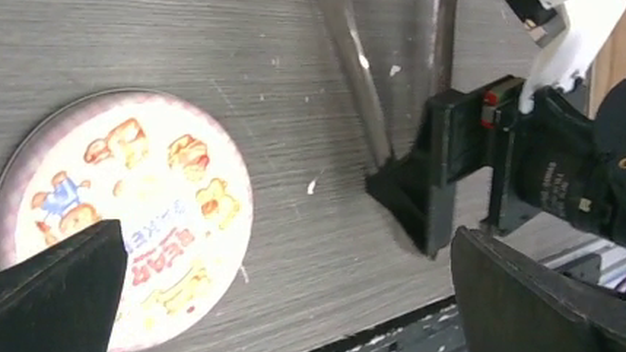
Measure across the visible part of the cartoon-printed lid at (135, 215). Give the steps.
Real span: about 13.2 cm
Opposite edges: (30, 135), (228, 286)
Apparent span = sqrt((228 - 30)^2 + (286 - 135)^2) = 249 px
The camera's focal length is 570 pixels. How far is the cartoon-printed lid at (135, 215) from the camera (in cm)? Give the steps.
Distance from the camera = focal length * real span / apparent span = 570 * 13.2 / 249 = 30.2 cm
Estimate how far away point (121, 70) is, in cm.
28.0
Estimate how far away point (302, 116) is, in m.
0.358
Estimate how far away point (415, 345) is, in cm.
47.2
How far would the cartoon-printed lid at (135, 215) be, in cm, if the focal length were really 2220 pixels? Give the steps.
Distance from the camera = focal length * real span / apparent span = 2220 * 13.2 / 249 = 117.7 cm
